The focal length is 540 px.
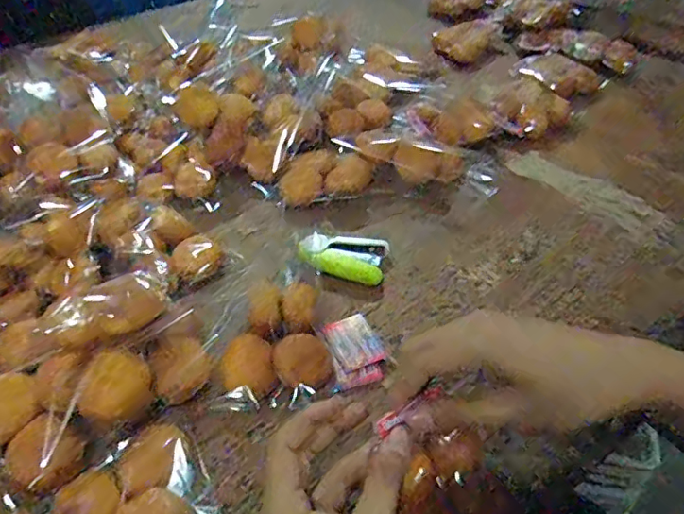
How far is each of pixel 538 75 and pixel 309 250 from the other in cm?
45.6

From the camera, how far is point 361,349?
448 mm

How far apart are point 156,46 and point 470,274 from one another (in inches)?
28.67

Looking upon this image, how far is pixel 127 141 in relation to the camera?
67.7cm

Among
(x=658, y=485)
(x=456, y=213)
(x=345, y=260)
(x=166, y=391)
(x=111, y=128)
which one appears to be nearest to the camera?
(x=658, y=485)

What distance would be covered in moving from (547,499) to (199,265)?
36.6 centimetres

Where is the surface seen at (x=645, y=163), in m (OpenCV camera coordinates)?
(0.359, -0.110, 0.635)

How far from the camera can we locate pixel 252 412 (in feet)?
1.359

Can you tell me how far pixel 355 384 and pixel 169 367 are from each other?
147 millimetres

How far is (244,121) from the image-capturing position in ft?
2.214

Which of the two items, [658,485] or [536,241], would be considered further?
[536,241]

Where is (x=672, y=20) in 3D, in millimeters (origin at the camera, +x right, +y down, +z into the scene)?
(571, -409, 930)

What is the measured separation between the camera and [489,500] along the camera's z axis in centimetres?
30.9

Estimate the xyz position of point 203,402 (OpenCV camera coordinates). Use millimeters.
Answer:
(-106, 112, 411)

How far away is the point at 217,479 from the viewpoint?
378 millimetres

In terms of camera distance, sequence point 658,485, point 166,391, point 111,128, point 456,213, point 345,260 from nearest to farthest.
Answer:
1. point 658,485
2. point 166,391
3. point 345,260
4. point 456,213
5. point 111,128

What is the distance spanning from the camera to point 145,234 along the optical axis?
21.00 inches

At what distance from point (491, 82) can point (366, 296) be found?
0.492 meters

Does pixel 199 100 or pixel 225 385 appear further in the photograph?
pixel 199 100

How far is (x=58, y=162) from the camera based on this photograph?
564 millimetres

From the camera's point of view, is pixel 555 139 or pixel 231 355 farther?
pixel 555 139

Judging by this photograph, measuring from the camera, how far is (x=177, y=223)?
1.812 feet

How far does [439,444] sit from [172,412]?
202 mm
